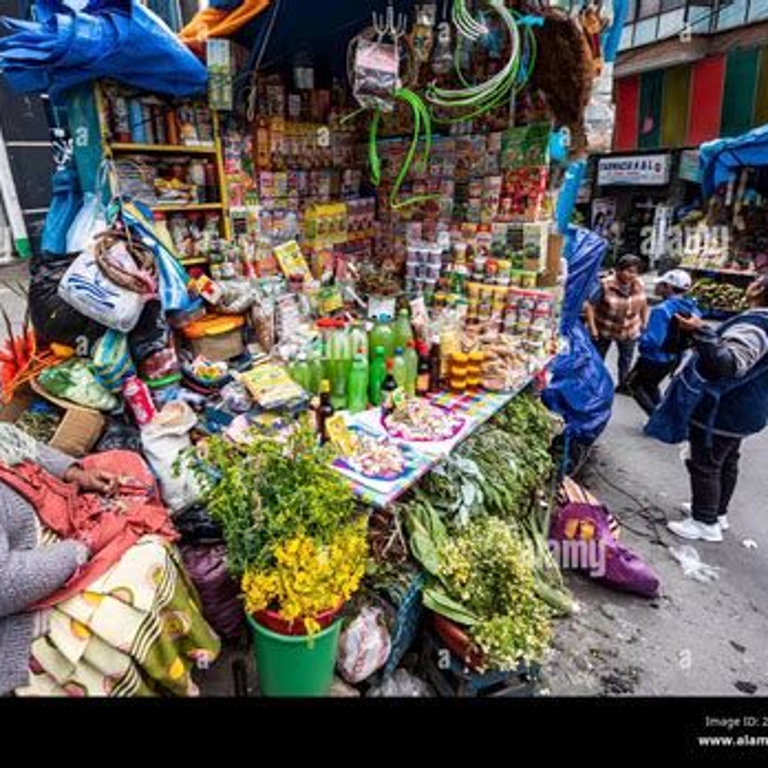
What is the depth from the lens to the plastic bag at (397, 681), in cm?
234.4
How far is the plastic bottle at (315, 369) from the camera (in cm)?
300.0
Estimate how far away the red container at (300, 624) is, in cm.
186.3
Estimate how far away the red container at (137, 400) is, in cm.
270.3
